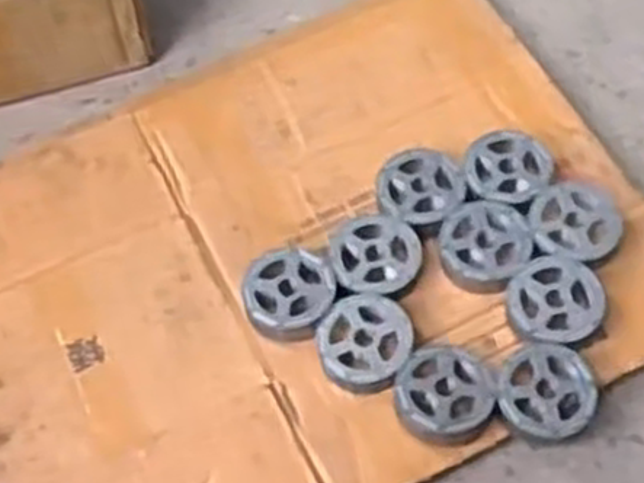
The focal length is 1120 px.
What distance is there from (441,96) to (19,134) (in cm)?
41.7

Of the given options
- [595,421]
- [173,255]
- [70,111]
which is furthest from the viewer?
[70,111]

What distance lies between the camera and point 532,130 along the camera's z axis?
1049 mm

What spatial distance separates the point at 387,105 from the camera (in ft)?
3.50

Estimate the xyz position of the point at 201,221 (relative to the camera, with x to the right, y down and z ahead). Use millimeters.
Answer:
(-109, -18, 1016)

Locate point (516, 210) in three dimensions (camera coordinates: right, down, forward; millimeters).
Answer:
(170, -27, 974)

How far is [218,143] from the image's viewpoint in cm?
106.1

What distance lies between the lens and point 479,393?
89.2 centimetres

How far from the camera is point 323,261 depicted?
96.2 centimetres

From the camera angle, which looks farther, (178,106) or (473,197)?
(178,106)

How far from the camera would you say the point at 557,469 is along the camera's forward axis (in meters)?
0.89

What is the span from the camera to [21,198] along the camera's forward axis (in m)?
1.04

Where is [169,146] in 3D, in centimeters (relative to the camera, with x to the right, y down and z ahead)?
(-14.4, -9.0, 106.5)

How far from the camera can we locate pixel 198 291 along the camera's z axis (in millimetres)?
979

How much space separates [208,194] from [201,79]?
0.501 feet

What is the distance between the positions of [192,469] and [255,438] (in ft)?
0.18

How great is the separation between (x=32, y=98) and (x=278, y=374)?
16.65 inches

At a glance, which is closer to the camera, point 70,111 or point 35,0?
point 35,0

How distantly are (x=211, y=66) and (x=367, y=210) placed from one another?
24.4 centimetres

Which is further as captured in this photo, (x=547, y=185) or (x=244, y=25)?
(x=244, y=25)

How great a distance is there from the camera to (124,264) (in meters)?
0.99

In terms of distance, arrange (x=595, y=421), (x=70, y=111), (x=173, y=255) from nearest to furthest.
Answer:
(x=595, y=421), (x=173, y=255), (x=70, y=111)

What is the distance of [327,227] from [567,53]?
318 mm
